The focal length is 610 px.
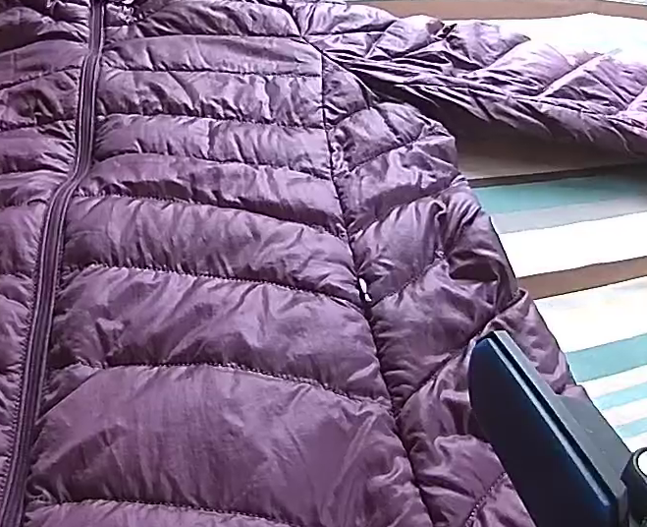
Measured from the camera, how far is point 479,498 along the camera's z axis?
19.3 centimetres

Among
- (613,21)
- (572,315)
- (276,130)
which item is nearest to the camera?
(572,315)

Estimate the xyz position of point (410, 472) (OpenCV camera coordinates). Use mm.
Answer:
(31, 72, 199)

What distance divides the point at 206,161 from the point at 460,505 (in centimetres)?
20.7

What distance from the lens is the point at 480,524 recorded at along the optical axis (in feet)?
0.61

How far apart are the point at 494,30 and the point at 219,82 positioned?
0.724 feet

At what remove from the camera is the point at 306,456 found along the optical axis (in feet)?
0.64

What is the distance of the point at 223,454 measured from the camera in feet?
0.62

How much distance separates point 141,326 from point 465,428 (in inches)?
4.98

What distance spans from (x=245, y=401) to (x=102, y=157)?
18.3 centimetres

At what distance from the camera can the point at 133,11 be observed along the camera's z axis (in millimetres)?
458

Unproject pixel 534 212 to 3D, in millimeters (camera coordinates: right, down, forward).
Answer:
(122, -25, 333)

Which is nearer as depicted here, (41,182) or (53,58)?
(41,182)

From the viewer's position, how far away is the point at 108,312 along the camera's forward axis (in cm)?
22.7

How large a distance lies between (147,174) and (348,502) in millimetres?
187

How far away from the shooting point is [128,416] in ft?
0.64

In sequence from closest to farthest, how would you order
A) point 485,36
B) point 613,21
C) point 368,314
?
point 368,314 → point 485,36 → point 613,21

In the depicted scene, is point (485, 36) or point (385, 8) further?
point (385, 8)

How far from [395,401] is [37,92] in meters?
0.30

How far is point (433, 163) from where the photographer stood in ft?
1.05

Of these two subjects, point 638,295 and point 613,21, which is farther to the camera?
point 613,21

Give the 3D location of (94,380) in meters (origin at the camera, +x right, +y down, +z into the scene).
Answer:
(-0.080, 0.044, 0.205)

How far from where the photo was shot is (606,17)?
51.6 centimetres
